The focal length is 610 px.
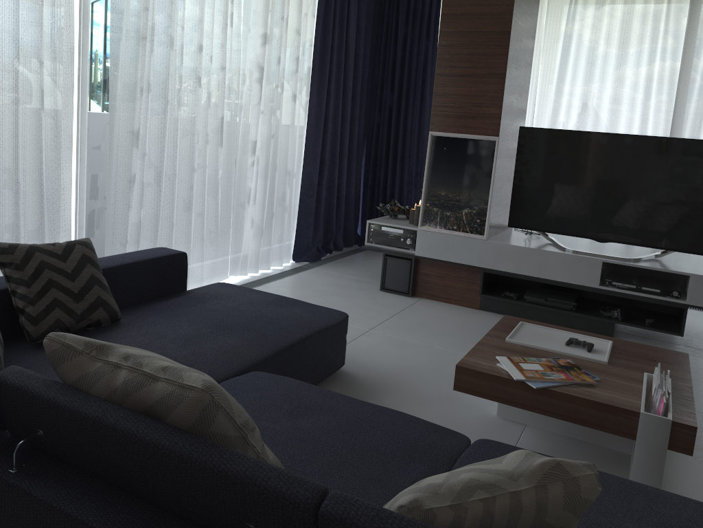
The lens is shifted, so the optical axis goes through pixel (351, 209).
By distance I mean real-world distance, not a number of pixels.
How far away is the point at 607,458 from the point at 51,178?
2.86 meters

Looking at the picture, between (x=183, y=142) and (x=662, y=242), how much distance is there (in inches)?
122

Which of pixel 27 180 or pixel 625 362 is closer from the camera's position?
pixel 625 362

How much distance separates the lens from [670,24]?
489 centimetres

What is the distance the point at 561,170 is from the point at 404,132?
2.11 metres

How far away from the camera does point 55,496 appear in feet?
3.86

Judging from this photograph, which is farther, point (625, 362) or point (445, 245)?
point (445, 245)

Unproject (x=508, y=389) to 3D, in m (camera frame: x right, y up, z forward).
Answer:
(0.57, -0.65, 2.20)

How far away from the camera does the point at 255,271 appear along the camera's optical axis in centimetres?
468

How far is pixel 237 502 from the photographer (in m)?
1.04

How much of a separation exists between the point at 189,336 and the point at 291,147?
8.80 ft

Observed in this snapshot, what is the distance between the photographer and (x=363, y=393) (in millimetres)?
2761

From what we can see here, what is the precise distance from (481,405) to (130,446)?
193 centimetres

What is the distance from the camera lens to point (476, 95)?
4.12 meters

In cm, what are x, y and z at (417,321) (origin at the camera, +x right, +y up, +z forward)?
(42, -71, 388)

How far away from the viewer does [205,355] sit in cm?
221

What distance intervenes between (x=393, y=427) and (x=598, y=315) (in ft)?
8.30

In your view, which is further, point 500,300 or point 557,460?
point 500,300

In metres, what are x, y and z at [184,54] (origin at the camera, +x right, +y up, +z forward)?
(-1.04, 0.96, 3.77)

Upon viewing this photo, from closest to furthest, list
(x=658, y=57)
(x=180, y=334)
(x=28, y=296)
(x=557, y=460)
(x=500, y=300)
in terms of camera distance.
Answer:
(x=557, y=460) < (x=28, y=296) < (x=180, y=334) < (x=500, y=300) < (x=658, y=57)

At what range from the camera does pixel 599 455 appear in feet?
7.81

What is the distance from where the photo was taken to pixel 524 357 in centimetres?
243

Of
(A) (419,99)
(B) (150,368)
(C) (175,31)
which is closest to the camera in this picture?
(B) (150,368)
